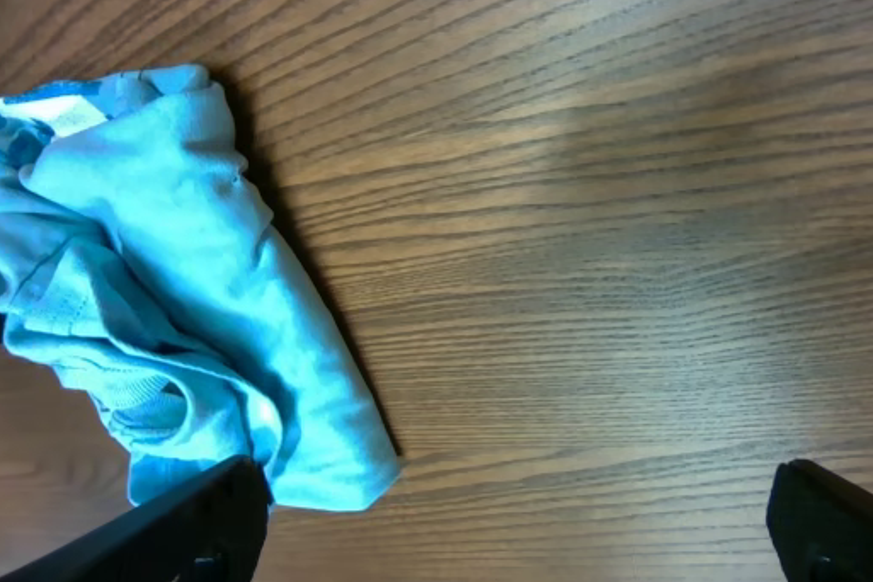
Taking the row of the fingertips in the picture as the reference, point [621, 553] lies below it.
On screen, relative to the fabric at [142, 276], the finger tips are lower.
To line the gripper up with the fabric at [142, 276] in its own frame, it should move 16.4 cm left and 2.4 cm down.
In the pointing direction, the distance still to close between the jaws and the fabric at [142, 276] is 14.5 cm.
